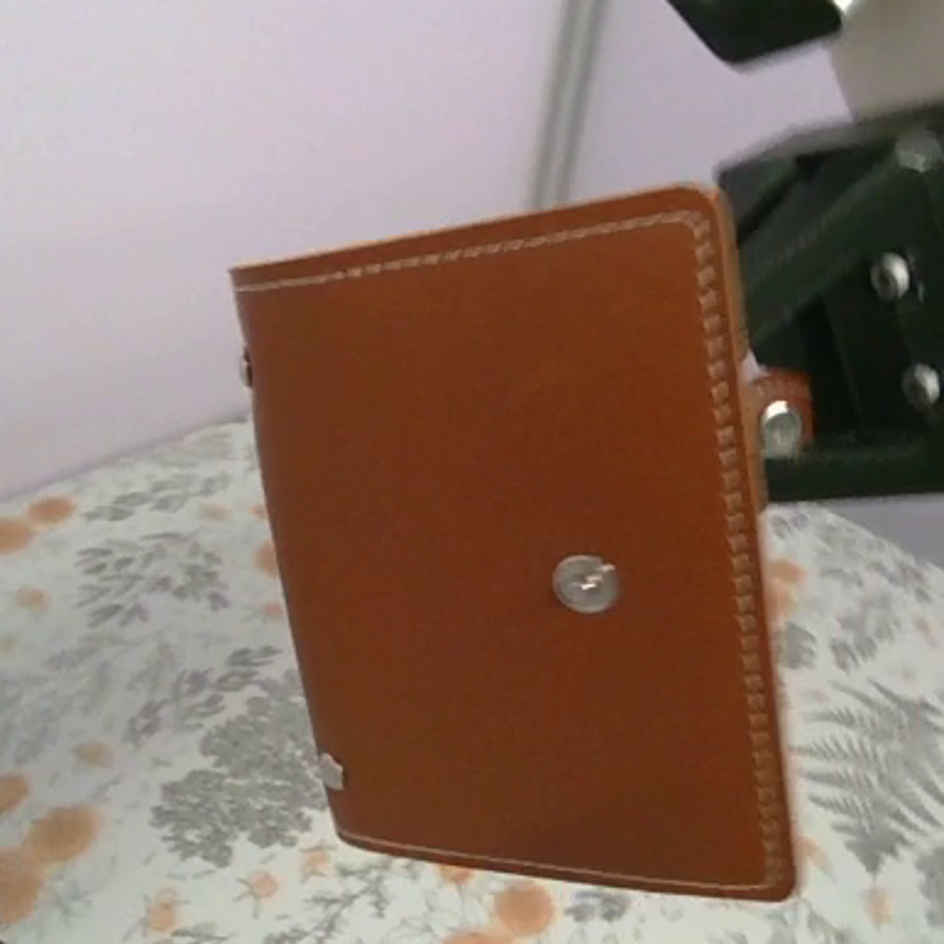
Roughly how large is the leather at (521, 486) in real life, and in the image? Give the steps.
Actual size ≈ 10.2 cm
Edges: (474, 226), (594, 883)
Size in pixels = √((594 - 474)² + (883 - 226)²) = 668 px
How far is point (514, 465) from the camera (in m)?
0.149
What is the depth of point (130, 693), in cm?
57.5
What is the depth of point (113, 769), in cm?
53.1
